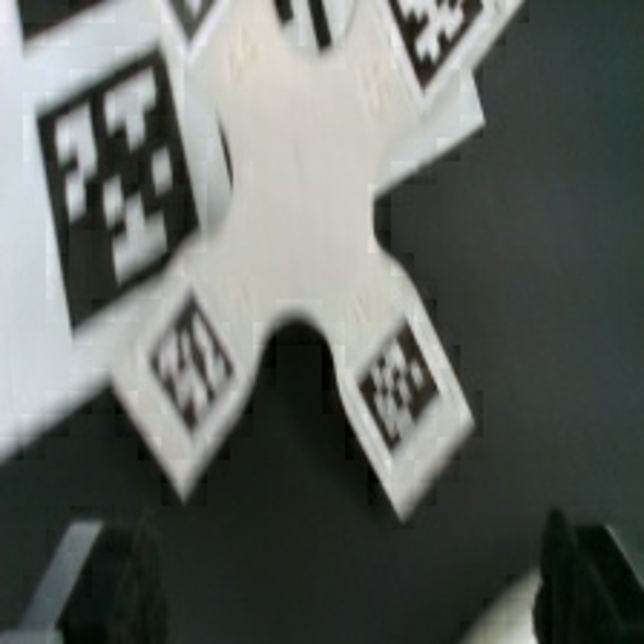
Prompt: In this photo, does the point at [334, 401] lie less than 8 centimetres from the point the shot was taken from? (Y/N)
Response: N

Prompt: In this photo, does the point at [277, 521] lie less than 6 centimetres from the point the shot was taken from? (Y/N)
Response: N

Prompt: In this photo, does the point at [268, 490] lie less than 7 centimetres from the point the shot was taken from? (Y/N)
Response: N

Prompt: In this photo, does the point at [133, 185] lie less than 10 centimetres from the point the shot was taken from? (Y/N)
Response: N

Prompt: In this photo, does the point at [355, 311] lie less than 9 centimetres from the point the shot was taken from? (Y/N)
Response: N

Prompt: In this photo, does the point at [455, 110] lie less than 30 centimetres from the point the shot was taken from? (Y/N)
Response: Y

